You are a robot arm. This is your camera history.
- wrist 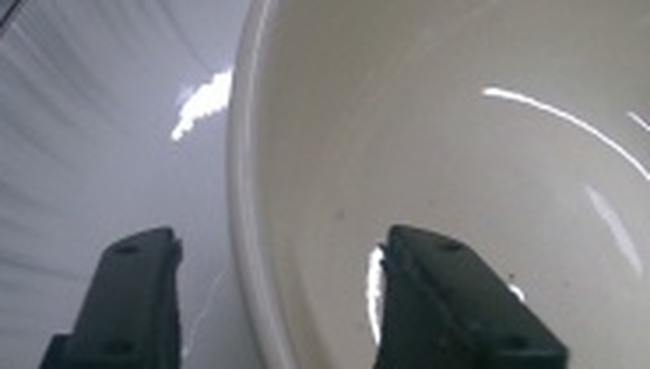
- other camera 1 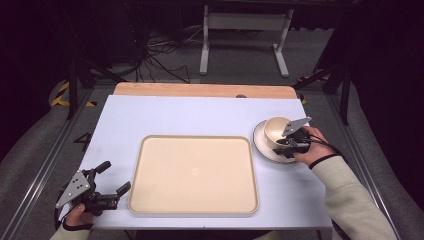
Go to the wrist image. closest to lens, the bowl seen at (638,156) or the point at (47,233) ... the point at (47,233)
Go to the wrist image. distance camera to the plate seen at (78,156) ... 4.9 in
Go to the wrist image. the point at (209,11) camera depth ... 5.4 in
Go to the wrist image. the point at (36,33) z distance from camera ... 4.6 in
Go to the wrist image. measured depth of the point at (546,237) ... 6.0 in
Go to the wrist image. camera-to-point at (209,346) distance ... 5.4 in
